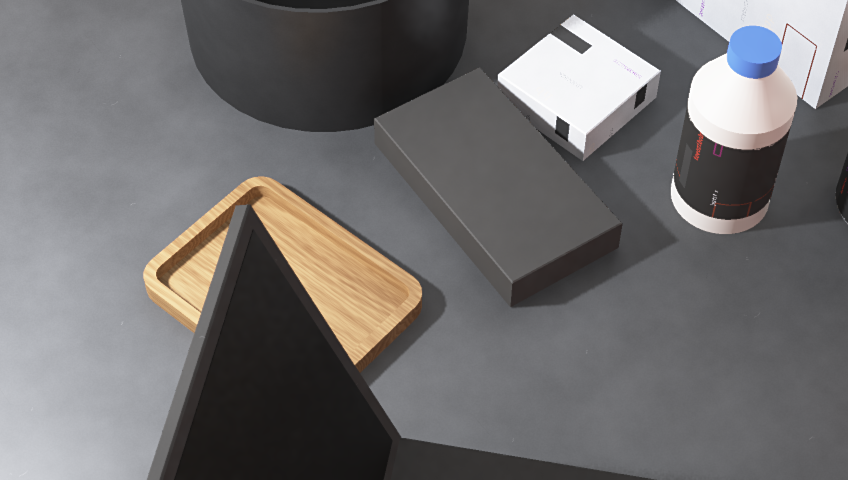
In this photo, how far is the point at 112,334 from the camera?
39.07 inches

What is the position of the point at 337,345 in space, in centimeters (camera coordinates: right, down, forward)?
(-4.6, 5.6, 86.7)

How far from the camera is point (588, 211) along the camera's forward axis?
101.6 cm

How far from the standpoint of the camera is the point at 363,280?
3.324 feet

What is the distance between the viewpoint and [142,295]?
39.75 inches

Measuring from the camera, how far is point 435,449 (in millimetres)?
932

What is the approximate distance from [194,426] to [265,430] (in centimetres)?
6.7

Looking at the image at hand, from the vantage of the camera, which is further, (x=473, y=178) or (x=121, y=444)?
(x=473, y=178)

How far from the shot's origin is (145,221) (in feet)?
3.425

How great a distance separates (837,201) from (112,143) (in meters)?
0.473

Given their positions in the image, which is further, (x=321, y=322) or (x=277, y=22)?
(x=277, y=22)

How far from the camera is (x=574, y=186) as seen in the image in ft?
3.372

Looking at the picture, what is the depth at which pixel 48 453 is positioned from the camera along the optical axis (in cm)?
94.3

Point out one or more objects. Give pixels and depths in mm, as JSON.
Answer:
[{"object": "bottle", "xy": [734, 135], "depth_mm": 964}]

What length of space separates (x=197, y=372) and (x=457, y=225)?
320 millimetres

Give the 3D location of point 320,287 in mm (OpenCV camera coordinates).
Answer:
(-64, 29, 1010)

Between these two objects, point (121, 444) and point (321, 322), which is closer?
point (321, 322)

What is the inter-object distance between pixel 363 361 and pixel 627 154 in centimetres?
23.8
